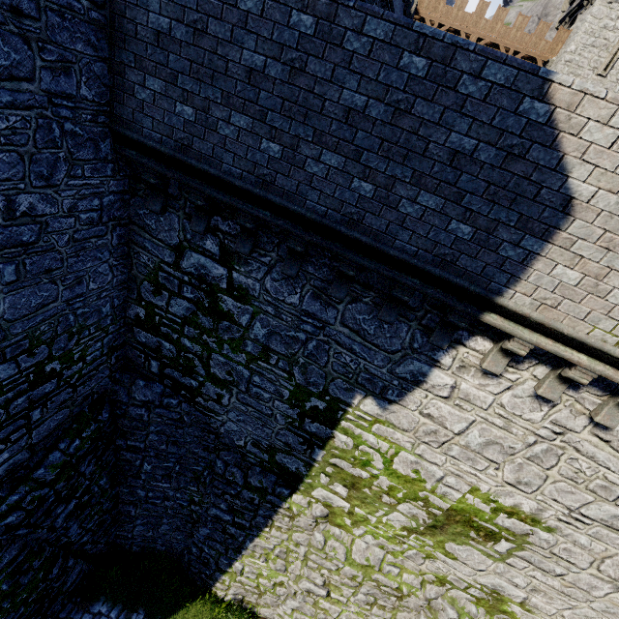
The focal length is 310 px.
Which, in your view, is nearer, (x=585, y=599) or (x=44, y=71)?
(x=44, y=71)

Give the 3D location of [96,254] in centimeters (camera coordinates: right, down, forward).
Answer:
(-430, -110, 624)

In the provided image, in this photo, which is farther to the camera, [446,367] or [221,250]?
[221,250]

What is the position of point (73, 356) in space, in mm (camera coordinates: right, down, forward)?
(-5264, 1049, 6918)

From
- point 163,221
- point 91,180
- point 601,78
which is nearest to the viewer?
point 91,180

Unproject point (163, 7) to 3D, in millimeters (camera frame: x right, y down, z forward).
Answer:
(-2019, -4192, 4293)

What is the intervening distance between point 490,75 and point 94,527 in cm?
1372

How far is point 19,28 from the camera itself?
373cm

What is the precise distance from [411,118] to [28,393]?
27.6ft

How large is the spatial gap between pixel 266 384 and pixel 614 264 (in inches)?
257

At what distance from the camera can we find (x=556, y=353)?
186 inches

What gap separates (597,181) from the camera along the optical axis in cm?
369

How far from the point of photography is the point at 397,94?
12.8 feet

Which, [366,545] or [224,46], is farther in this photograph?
[366,545]

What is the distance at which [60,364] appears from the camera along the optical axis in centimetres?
666

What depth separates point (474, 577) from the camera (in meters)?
8.18

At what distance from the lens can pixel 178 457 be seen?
941 cm

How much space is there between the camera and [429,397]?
6.24 meters

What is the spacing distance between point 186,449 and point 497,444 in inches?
324

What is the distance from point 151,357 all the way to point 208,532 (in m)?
6.18

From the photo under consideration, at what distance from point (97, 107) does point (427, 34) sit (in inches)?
196

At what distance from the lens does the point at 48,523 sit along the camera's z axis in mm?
7641

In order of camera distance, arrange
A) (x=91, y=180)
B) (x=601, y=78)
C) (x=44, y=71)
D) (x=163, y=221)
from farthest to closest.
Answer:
1. (x=601, y=78)
2. (x=163, y=221)
3. (x=91, y=180)
4. (x=44, y=71)
